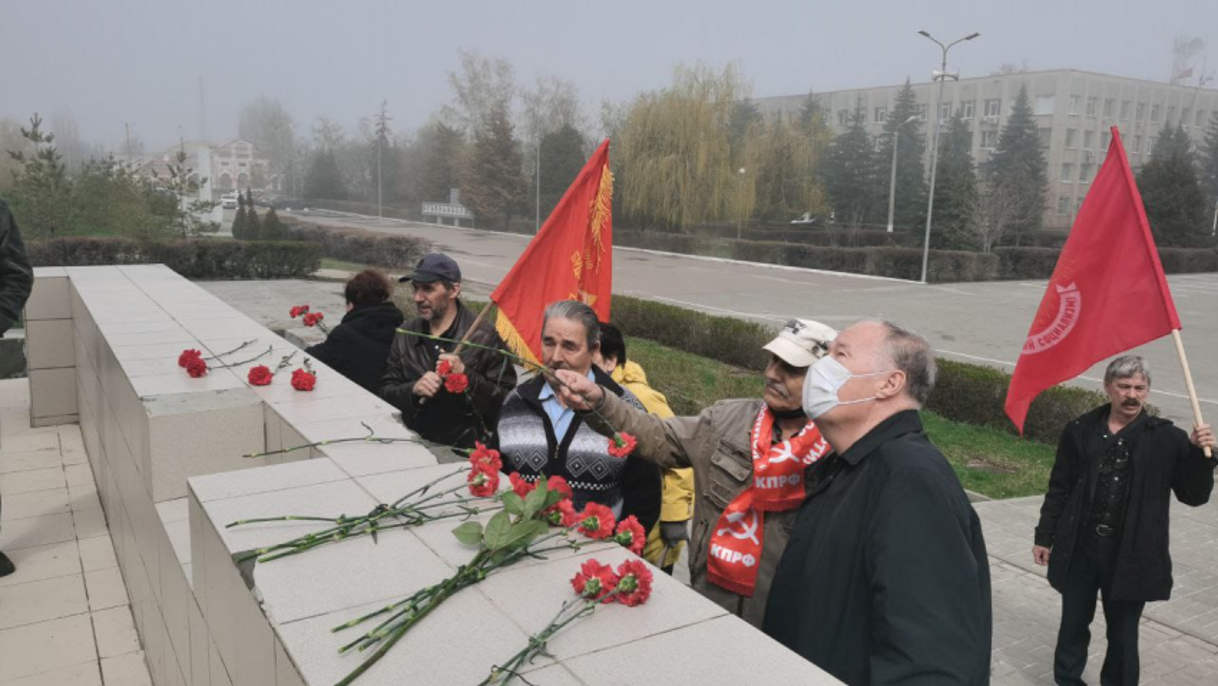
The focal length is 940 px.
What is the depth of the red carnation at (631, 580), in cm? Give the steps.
Endpoints: (633, 559), (633, 607)
True size ≈ 9.1 cm
Size in pixels = 607 - 559 = 48 px
Distance from the camera = focal length × true size / size in pixels = 940 × 9.1 / 48 = 178.2 cm
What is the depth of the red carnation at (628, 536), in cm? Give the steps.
Endpoints: (615, 526), (645, 544)
True size ≈ 8.1 cm
Size in pixels = √((645 - 615)² + (544 - 526)²) = 35 px
Distance from the camera = focal length × true size / size in pixels = 940 × 8.1 / 35 = 217.5 cm
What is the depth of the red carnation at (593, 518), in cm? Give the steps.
Endpoints: (578, 516), (615, 528)
True size ≈ 8.8 cm
Size in pixels = √((615 - 578)² + (528 - 516)²) = 39 px
Distance from the camera = focal length × true size / size in pixels = 940 × 8.8 / 39 = 212.1 cm
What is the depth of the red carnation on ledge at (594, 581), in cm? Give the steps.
Endpoints: (570, 580), (617, 580)
True size ≈ 9.1 cm
Size in pixels = 617 - 570 = 47 px
Distance from the camera = focal length × true size / size in pixels = 940 × 9.1 / 47 = 182.0 cm
